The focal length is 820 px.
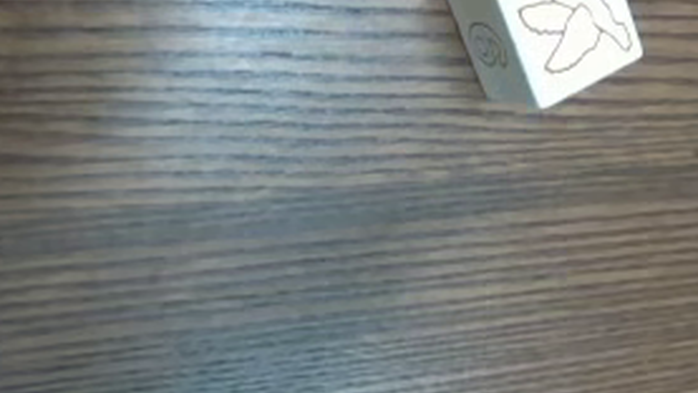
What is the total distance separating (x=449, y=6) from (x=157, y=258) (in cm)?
9.2

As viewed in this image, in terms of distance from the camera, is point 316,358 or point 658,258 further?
point 658,258

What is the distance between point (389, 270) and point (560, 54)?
7.0 centimetres

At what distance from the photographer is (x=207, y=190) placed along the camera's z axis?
194mm

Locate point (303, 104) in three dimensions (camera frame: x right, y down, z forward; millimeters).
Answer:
(-10, -22, 195)

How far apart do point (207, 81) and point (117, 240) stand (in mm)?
41

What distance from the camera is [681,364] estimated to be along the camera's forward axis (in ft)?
0.79

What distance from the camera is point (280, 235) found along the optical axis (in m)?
0.20

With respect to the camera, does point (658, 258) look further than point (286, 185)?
Yes

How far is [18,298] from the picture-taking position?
0.618 ft

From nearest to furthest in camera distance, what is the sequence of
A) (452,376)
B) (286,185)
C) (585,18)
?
(585,18)
(286,185)
(452,376)

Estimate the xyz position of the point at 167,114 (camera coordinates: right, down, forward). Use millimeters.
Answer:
(-41, -19, 188)

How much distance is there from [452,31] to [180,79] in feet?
0.22

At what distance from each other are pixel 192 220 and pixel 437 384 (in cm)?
7.9

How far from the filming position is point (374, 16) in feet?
0.64

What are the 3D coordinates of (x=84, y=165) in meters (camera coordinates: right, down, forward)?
(-0.058, -0.007, 0.186)

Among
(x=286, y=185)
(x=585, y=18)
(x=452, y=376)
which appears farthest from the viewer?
(x=452, y=376)

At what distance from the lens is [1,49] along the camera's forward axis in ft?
0.58

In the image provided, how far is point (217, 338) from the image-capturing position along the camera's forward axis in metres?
0.20

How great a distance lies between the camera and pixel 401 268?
21.1 cm

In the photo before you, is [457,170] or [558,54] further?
[457,170]

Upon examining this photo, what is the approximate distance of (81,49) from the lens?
18.0 cm

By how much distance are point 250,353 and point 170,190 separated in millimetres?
45
